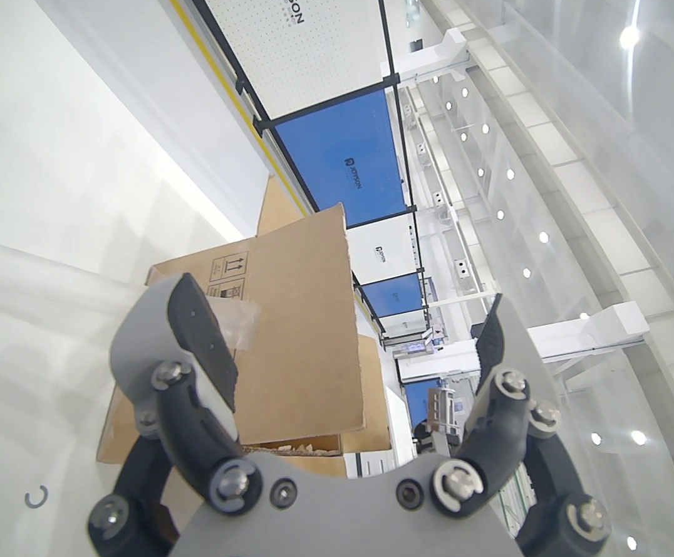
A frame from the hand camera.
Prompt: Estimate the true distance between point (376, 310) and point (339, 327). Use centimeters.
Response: 499.7 centimeters

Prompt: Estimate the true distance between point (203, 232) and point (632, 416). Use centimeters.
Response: 627.6 centimeters

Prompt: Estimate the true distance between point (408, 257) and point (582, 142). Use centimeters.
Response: 374.0 centimeters

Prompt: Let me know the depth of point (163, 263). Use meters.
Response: 0.418 meters

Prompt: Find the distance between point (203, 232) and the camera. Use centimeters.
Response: 53.3 centimeters

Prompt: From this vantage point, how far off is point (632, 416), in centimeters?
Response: 404.8 centimeters

